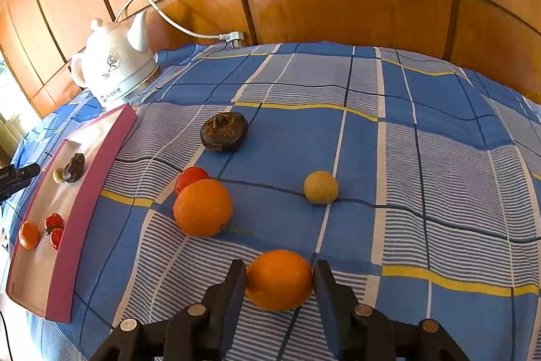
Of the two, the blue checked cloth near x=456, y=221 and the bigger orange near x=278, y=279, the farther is the blue checked cloth.
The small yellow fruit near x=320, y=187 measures 2.4 centimeters across.
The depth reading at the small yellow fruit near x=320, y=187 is 15.7 centimeters.
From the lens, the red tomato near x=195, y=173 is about 17.4 centimeters away.
